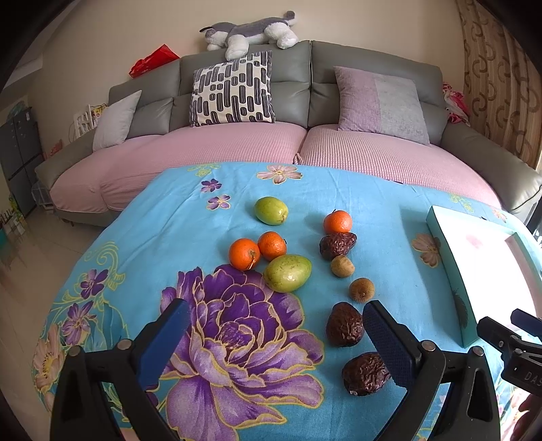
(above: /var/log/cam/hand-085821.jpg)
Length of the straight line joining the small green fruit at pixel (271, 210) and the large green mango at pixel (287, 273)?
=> 11.0 cm
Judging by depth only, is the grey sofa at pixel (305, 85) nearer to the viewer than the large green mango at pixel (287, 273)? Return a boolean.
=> false
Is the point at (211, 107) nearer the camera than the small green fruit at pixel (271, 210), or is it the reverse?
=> the small green fruit at pixel (271, 210)
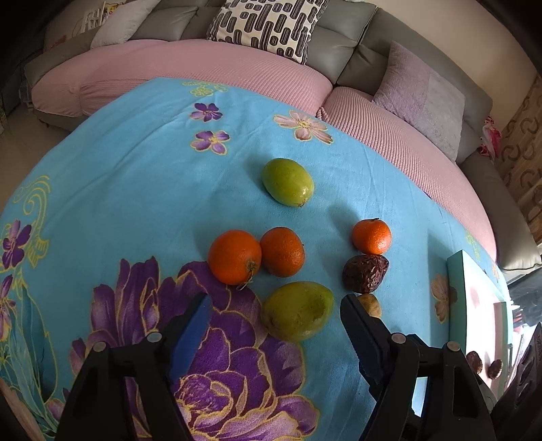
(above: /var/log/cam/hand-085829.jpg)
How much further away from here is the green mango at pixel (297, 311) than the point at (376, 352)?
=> 4.6 cm
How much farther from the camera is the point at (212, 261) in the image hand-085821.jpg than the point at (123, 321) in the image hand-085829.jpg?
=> 14.1 cm
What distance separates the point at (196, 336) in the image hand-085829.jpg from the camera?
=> 7.9 cm
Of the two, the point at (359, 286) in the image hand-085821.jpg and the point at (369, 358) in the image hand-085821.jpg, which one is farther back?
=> the point at (359, 286) in the image hand-085821.jpg
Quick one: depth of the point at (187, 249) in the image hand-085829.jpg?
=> 13.6 cm
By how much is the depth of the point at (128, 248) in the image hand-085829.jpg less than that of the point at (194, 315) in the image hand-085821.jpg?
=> 6.6 cm
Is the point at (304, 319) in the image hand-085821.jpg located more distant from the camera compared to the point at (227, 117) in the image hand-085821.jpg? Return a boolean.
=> false
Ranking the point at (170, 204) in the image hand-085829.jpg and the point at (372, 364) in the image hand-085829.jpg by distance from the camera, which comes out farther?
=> the point at (170, 204) in the image hand-085829.jpg
